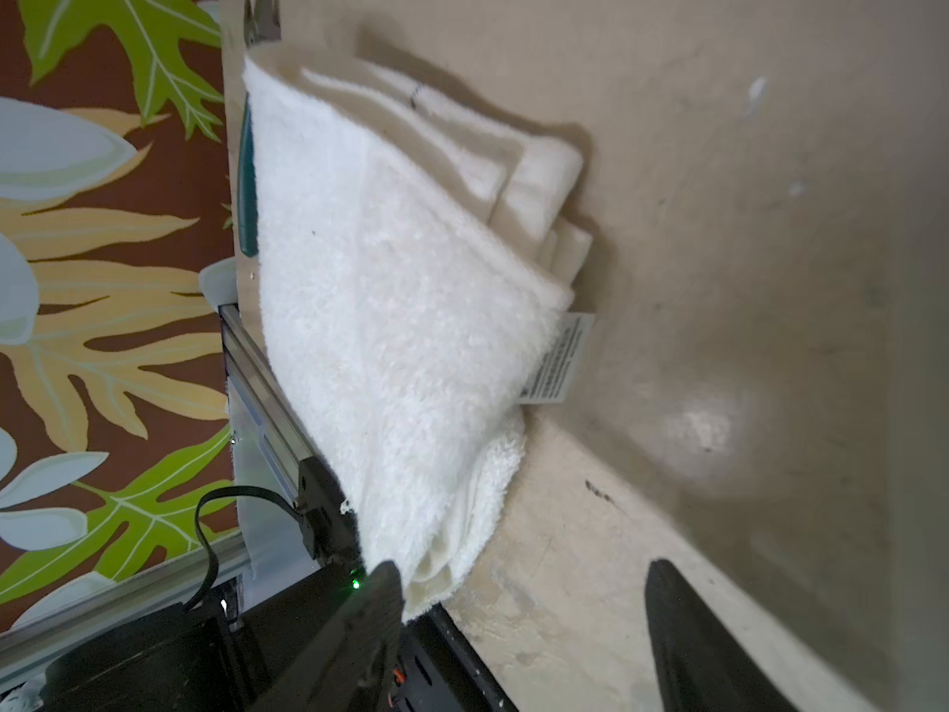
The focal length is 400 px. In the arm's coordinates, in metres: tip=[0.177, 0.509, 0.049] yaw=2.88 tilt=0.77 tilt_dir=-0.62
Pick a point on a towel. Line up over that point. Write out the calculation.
Towel: pixel (423, 253)
Where the gripper would land: (607, 512)
Offset right in the image: about -0.044 m
Offset up in the image: about 0.071 m
Image right, in the arm's axes = (cos(yaw), sin(yaw)) = (cos(2.88), sin(2.88)) = (-0.966, 0.259)
Image up, in the arm's axes = (-sin(yaw), cos(yaw)) = (-0.259, -0.966)
Move = offset right * image right + offset up * image up = -0.044 * (-0.966, 0.259) + 0.071 * (-0.259, -0.966) = (0.024, -0.080) m
Target = tip + move = (0.177, 0.509) + (0.024, -0.080) = (0.201, 0.429) m
Distance to move = sqrt(0.024^2 + (-0.080)^2) = 0.084 m
Already lined up (within 0.02 m)? 0.084 >= 0.02, so no
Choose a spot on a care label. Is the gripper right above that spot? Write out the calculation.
Care label: pixel (549, 384)
Where the gripper would land: (607, 512)
Offset right in the image: about -0.018 m
Offset up in the image: about 0.036 m
Image right, in the arm's axes = (cos(yaw), sin(yaw)) = (cos(2.88), sin(2.88)) = (-0.966, 0.259)
Image up, in the arm's axes = (-sin(yaw), cos(yaw)) = (-0.259, -0.966)
Move = offset right * image right + offset up * image up = -0.018 * (-0.966, 0.259) + 0.036 * (-0.259, -0.966) = (0.008, -0.039) m
Target = tip + move = (0.177, 0.509) + (0.008, -0.039) = (0.185, 0.470) m
Distance to move = sqrt(0.008^2 + (-0.039)^2) = 0.040 m
Lined up (within 0.02 m)? 0.040 >= 0.02, so no
